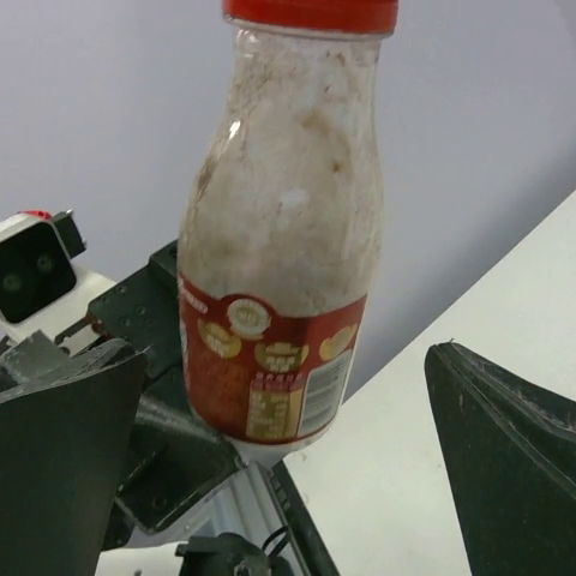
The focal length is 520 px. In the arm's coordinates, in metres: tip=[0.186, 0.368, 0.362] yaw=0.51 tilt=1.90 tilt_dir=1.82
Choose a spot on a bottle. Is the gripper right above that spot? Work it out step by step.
Bottle: at (287, 240)
Spot straight below the gripper: (283, 351)
Gap right in the image ≈ 0.023 m
Gap up in the image ≈ -0.005 m (measured in the arm's xy plane; from this camera angle, the point appears above the landing spot)
Image right, in the arm's axes = (cos(yaw), sin(yaw)) = (cos(0.51), sin(0.51)) = (0.873, 0.488)
Image up, in the arm's axes = (-sin(yaw), cos(yaw)) = (-0.488, 0.873)
Move = gap right × image right + gap up × image up = 0.023 × (0.873, 0.488) + (-0.005) × (-0.488, 0.873) = (0.023, 0.007) m
New position = tip + move = (0.186, 0.368) + (0.023, 0.007) = (0.209, 0.375) m
Length of the move = √(0.023² + 0.007²) = 0.024 m
Lined up (within 0.02 m)? 0.024 ≥ 0.02, so no
